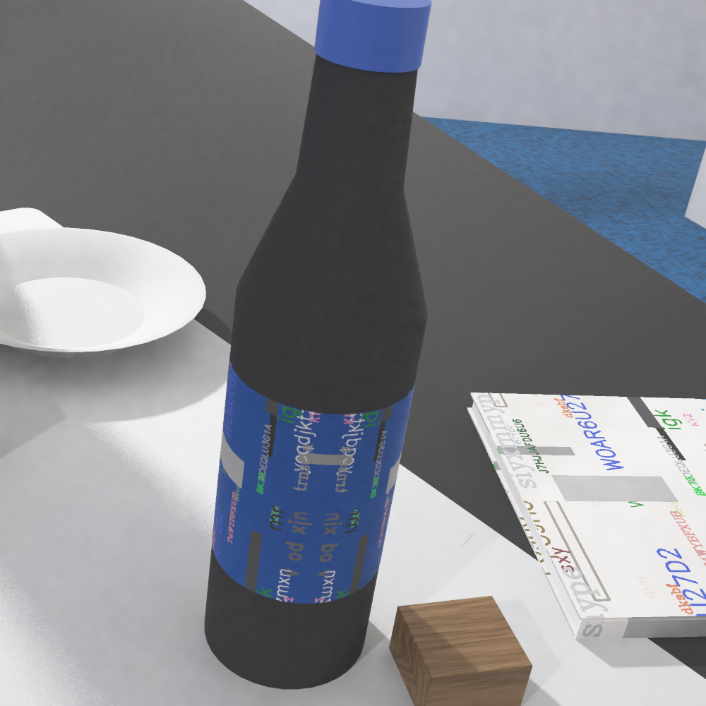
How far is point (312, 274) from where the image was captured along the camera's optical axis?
31.1 cm

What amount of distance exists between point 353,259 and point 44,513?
0.206 metres

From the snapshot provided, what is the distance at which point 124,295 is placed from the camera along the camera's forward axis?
0.608 metres

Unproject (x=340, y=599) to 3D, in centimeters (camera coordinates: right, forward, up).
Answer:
(-0.4, 36.6, -8.3)

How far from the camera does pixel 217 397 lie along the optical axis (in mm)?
538

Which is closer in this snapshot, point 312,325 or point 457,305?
point 312,325

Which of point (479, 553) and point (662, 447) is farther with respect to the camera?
point (662, 447)

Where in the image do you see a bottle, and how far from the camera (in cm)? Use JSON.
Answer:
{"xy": [322, 367], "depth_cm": 31.7}

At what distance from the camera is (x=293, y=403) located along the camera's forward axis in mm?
324

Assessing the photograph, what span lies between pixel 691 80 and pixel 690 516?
3.331m

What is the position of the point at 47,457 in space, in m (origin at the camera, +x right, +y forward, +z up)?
(-0.133, 0.477, -0.046)

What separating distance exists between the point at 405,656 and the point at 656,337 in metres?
0.344

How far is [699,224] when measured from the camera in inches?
114.96

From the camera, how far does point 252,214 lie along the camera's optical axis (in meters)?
0.745

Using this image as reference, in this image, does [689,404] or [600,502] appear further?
[689,404]

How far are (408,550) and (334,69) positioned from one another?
9.02 inches

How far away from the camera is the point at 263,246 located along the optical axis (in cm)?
32.4

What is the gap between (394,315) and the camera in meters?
0.319
